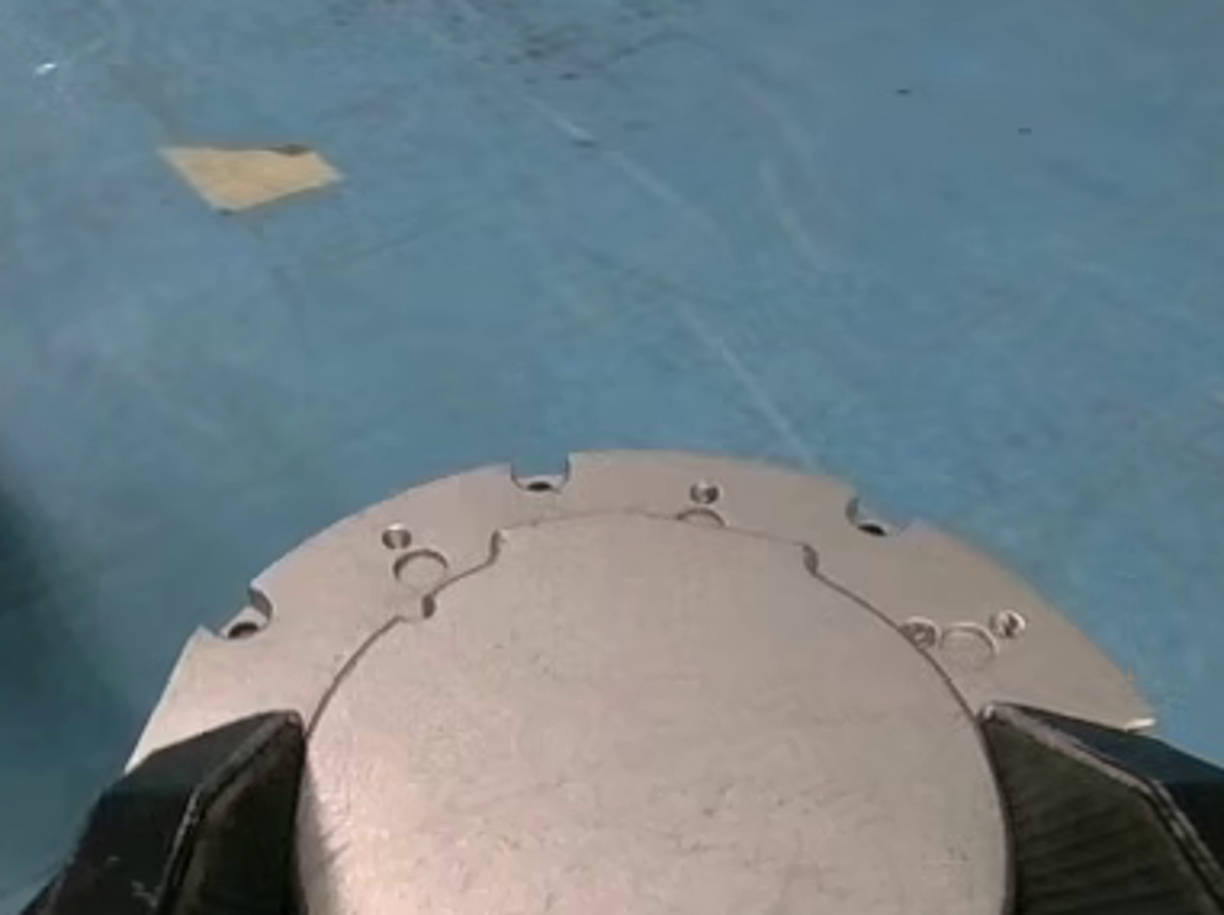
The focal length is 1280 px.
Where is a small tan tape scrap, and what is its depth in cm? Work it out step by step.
Pixel: (236, 178)
Endpoints: (188, 180), (339, 176)
Size in the image = sqrt((339 - 188)**2 + (180 - 176)**2) = 151 px
Real size ~ 2.9 cm
Distance = focal length * real size / size in the image = 1280 * 2.9 / 151 = 24.6 cm
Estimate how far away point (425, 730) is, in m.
0.10
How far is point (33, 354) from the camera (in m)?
0.21
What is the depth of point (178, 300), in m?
0.22
